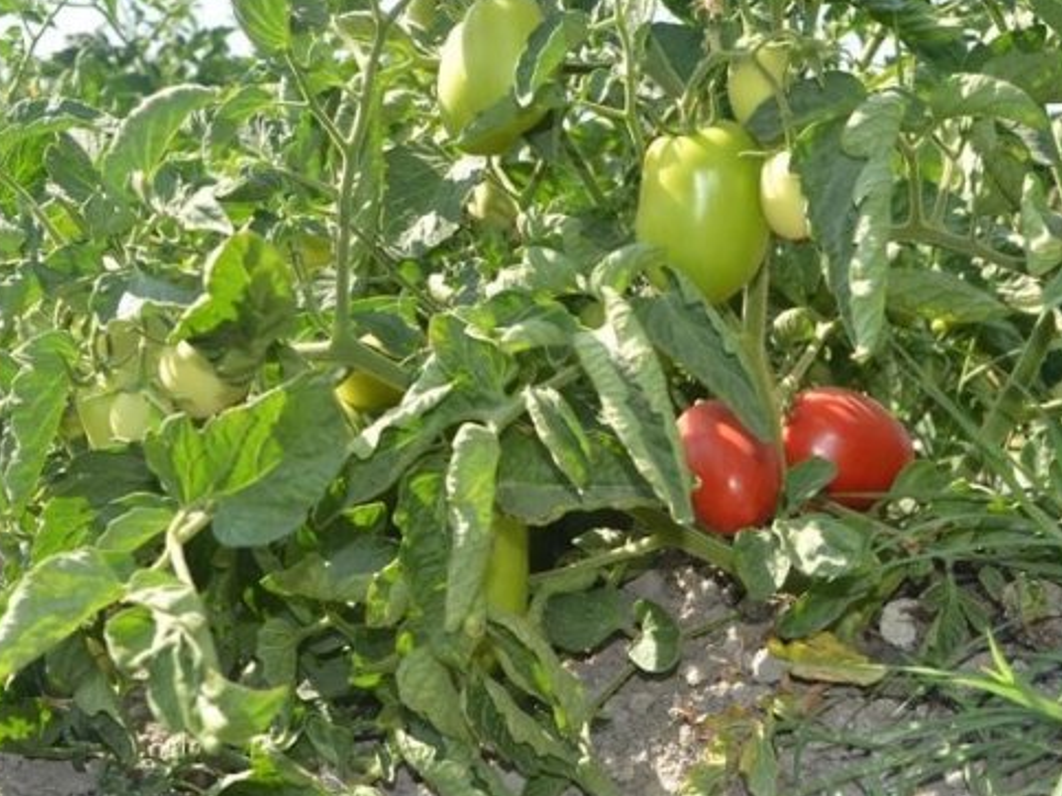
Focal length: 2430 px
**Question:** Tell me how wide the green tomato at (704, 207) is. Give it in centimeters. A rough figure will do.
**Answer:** 5 cm

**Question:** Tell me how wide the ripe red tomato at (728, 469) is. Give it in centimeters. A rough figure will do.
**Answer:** 4 cm

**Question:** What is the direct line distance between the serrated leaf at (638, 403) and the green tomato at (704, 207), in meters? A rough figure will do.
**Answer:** 0.10 m

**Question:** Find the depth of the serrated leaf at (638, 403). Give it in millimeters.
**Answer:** 972 mm

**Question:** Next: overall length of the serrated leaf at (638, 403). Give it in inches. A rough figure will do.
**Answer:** 4 in

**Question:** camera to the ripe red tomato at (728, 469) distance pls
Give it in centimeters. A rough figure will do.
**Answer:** 107 cm

